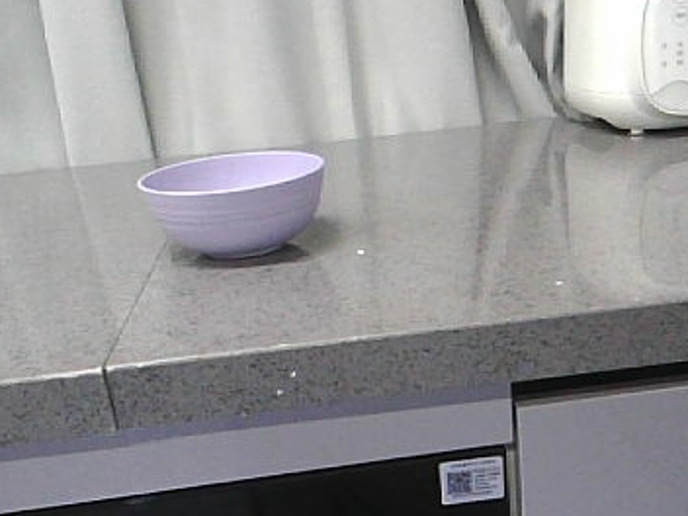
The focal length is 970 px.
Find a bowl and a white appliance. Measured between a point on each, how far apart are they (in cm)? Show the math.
Bowl: pixel (231, 206), depth: about 65.1 cm
White appliance: pixel (675, 10), depth: about 90.7 cm
Difference in the image plane: about 42.7 cm
Depth difference = 90.7 - 65.1 = 25.6 cm
Distance = sqrt(difference in the image plane^2 + depth difference^2) = sqrt(42.7^2 + 25.6^2) = 49.8 cm
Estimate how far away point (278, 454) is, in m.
0.58
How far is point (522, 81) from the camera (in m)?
1.13
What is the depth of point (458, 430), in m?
0.59
